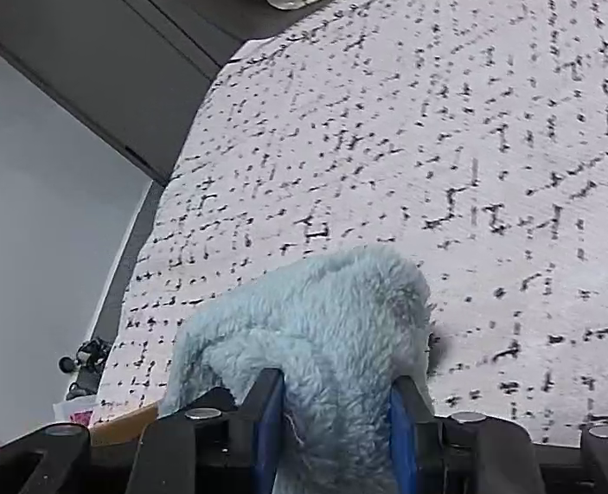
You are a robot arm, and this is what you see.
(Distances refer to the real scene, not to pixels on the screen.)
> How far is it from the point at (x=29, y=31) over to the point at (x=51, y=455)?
About 166 centimeters.
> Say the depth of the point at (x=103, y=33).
About 146 centimeters.
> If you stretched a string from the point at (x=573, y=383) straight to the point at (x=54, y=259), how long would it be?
About 151 centimeters.
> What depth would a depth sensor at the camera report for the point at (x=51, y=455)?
About 8 centimeters.
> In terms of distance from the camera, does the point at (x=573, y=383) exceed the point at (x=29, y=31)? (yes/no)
No.
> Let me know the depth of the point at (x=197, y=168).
About 73 centimeters.
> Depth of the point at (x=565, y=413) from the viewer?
About 27 centimeters.
